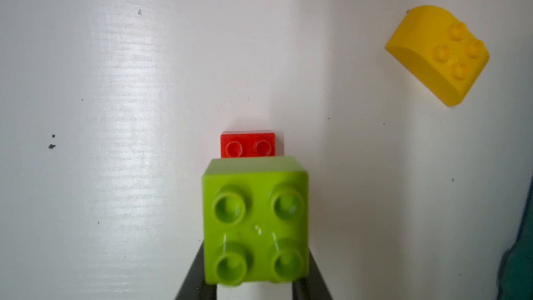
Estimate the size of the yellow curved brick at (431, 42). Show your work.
Actual size ≈ 5.8 cm
Edge pixels: (404, 17), (473, 81)
Apparent size = √((473 - 404)² + (81 - 17)²) = 94 px
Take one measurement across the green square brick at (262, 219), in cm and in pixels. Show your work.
Actual size ≈ 3.1 cm
Edge pixels: (204, 221), (307, 219)
Apparent size = √((307 - 204)² + (221 - 219)²) = 103 px
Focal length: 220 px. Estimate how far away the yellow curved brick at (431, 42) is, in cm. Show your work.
Distance from the camera = focal length × actual size / apparent size = 220 × 5.8 / 94 = 13.6 cm
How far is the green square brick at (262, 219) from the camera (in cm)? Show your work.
Distance from the camera = focal length × actual size / apparent size = 220 × 3.1 / 103 = 6.6 cm
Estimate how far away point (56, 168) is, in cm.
13.2
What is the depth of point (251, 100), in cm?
14.4
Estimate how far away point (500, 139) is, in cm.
16.8
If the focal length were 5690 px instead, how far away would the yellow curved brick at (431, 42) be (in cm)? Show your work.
Distance from the camera = focal length × actual size / apparent size = 5690 × 5.8 / 94 = 351.1 cm
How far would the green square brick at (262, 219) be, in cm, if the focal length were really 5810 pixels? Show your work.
Distance from the camera = focal length × actual size / apparent size = 5810 × 3.1 / 103 = 174.9 cm
